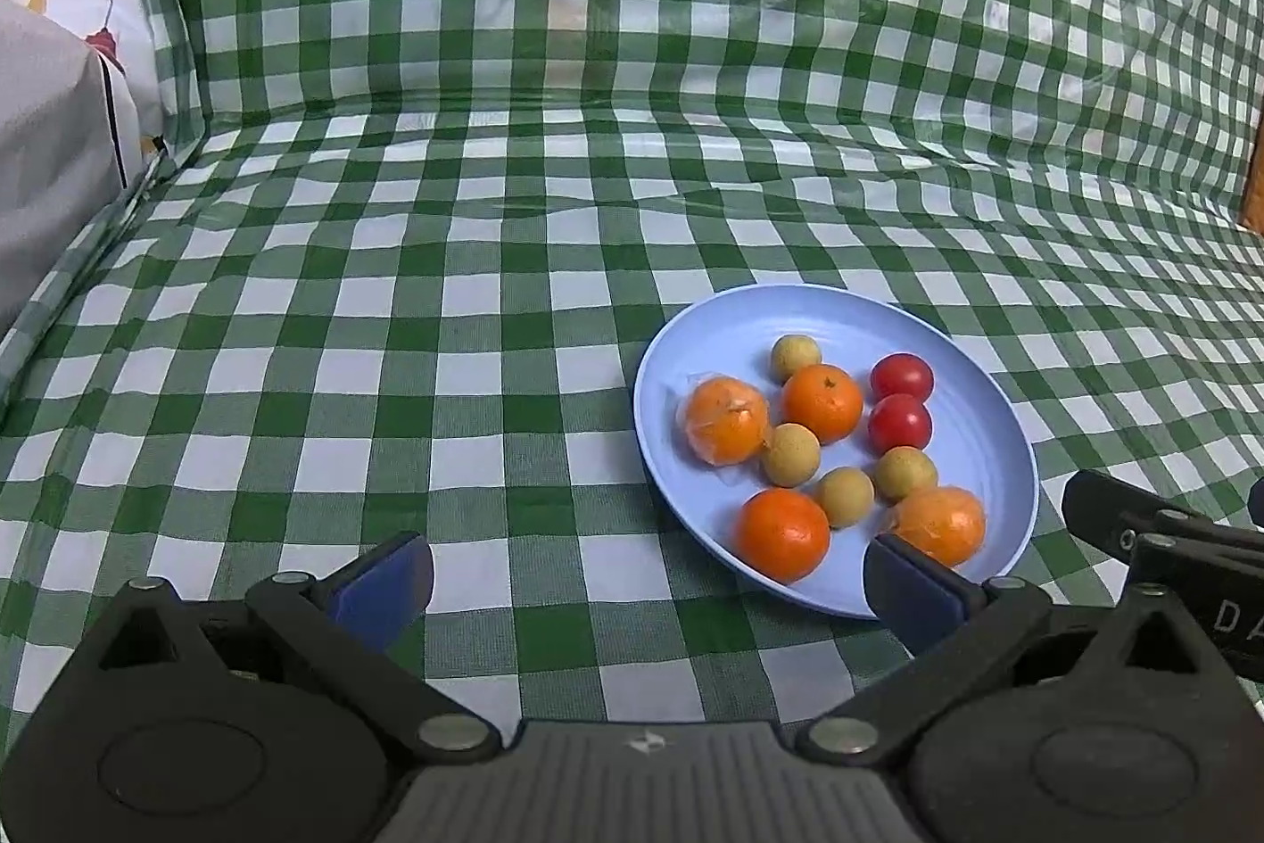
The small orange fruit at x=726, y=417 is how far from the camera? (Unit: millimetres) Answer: 280 mm
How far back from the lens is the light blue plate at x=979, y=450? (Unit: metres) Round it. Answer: 0.32 m
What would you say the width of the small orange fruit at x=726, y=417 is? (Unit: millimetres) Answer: 38 mm
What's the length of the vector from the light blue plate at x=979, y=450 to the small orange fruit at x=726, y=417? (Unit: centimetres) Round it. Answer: 15 cm
